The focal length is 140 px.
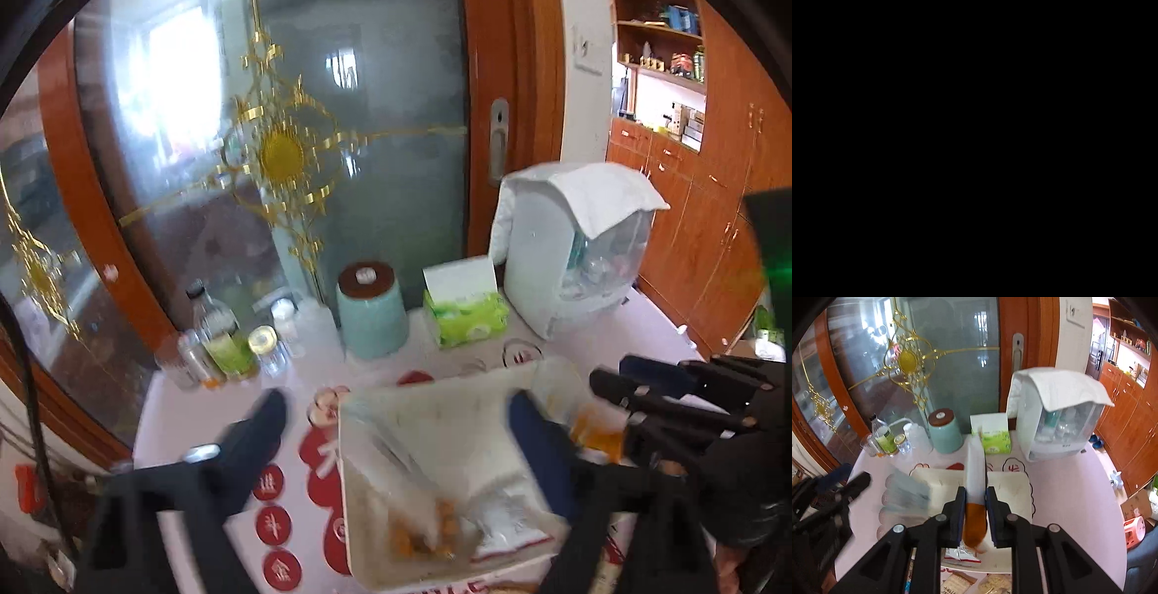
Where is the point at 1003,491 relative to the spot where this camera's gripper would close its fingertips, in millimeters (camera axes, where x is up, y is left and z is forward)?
(-73, -81, 264)

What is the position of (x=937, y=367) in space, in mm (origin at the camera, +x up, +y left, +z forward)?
(278, 121, 371)

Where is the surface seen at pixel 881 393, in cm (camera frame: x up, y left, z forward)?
(22.7, 35.2, 40.1)

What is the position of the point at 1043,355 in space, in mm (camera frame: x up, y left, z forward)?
(309, -213, 316)

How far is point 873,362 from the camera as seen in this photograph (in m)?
0.30

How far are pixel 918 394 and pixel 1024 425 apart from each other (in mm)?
376

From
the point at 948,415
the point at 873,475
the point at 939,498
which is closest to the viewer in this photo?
the point at 939,498

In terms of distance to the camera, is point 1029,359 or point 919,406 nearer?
point 1029,359

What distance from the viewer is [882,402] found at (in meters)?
0.43

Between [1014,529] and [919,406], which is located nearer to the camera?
[1014,529]

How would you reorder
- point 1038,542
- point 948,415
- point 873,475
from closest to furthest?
point 1038,542
point 948,415
point 873,475

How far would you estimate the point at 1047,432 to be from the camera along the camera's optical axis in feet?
1.17

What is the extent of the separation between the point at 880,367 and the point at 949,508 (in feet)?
1.67

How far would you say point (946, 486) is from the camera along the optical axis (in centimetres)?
41.6

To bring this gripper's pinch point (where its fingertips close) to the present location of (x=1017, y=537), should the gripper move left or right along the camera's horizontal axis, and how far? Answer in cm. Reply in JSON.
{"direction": "right", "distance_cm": 2.0}

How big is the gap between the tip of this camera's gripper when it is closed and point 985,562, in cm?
27.6

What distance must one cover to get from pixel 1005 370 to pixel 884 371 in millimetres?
410

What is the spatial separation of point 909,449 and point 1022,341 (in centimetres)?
56.7

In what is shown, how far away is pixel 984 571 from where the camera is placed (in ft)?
0.66

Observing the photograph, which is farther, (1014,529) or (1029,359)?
(1029,359)

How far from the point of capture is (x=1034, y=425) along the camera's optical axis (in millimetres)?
327

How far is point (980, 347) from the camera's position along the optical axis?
1.091 feet

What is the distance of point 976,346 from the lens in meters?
0.33

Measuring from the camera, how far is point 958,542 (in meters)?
0.06

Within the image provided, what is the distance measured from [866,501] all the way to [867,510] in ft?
0.13

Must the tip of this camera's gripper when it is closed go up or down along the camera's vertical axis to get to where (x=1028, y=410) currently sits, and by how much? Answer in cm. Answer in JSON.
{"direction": "up", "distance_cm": 15.6}

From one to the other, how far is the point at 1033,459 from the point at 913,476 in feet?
1.24
